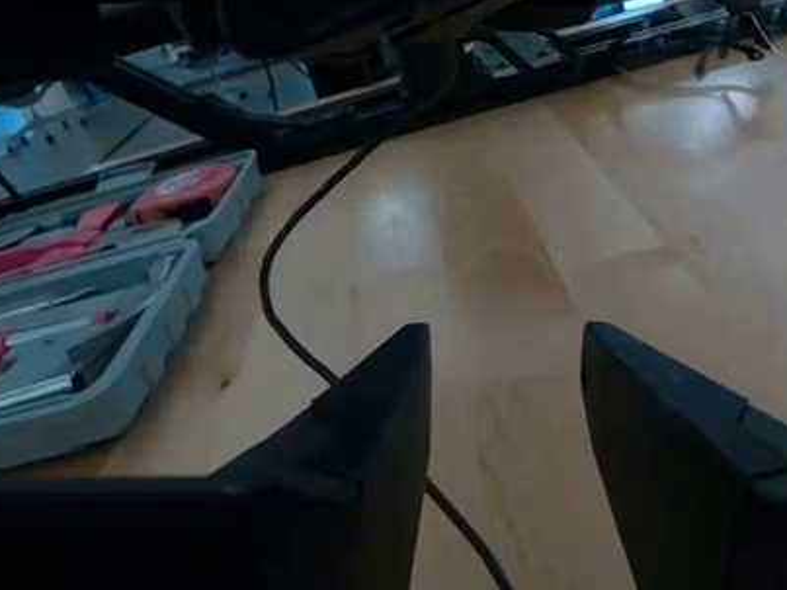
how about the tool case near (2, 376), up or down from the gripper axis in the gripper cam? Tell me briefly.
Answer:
Should be down.
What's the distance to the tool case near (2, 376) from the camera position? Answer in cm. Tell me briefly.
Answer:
25.2 centimetres from the camera.
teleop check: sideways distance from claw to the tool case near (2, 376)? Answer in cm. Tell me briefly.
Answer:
About 18.8 centimetres left.
